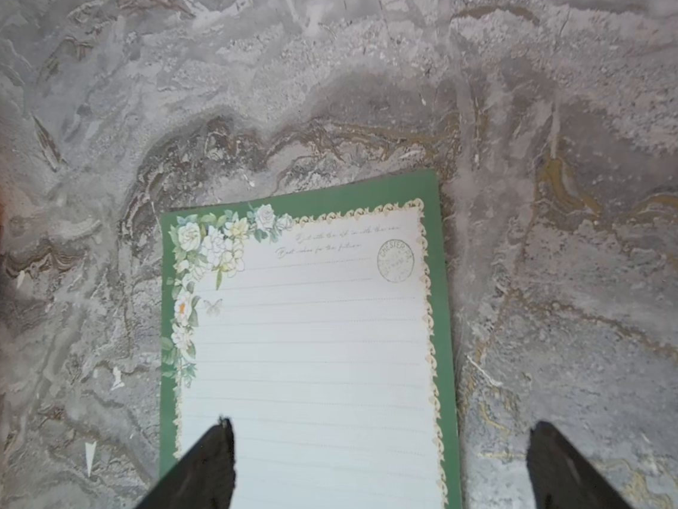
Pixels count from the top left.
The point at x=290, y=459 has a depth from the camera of 0.213 meters.
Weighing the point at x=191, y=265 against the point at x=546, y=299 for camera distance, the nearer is the point at x=546, y=299.
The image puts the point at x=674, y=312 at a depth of 0.138 meters.
